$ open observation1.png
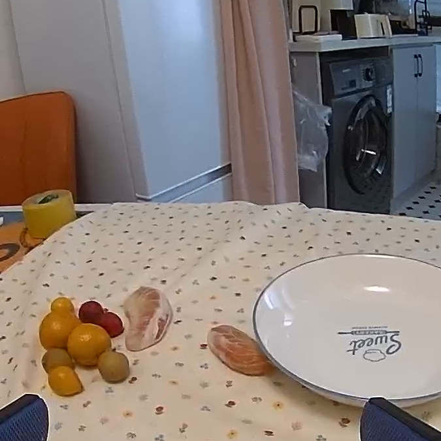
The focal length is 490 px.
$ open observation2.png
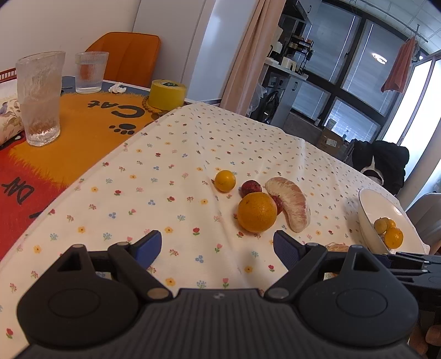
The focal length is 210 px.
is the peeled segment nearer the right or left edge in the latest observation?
right
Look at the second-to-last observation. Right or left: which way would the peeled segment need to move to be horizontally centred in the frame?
right
